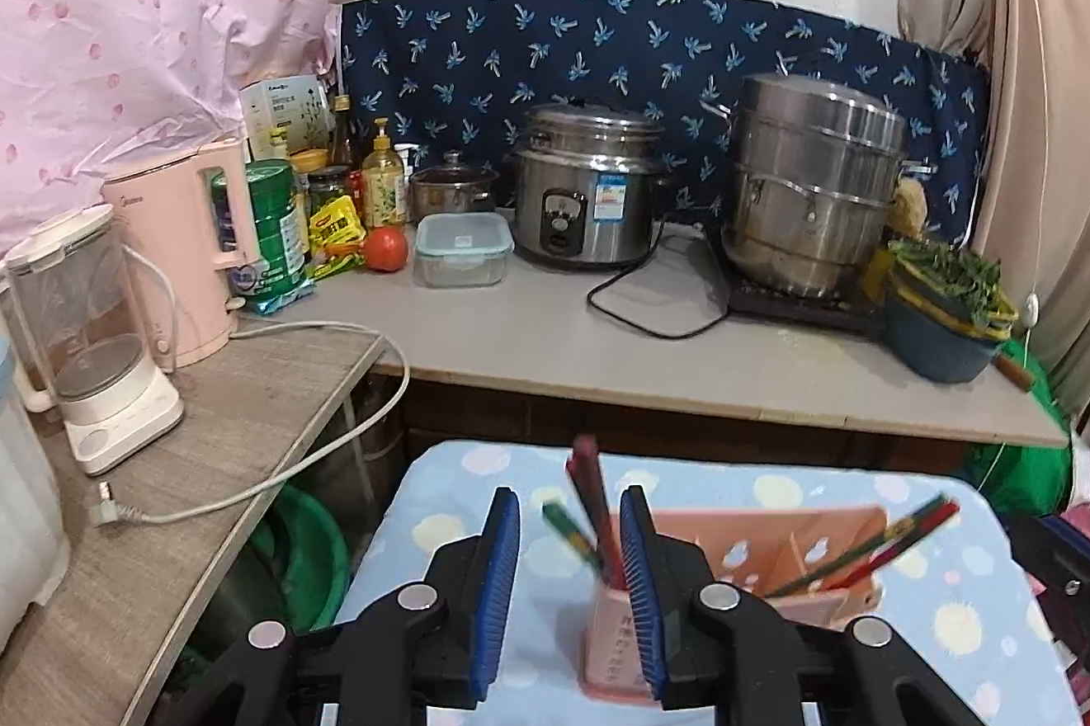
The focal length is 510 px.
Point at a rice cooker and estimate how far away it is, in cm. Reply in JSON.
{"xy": [587, 187], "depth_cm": 73.3}
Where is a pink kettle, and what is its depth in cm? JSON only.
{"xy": [184, 244], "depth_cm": 43.6}
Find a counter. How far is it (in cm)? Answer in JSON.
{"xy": [567, 343], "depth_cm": 63.8}
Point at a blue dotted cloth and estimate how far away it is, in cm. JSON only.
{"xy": [937, 624], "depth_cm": 32.6}
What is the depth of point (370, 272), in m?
0.787
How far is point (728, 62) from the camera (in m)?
0.832
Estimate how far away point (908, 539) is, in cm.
20.0
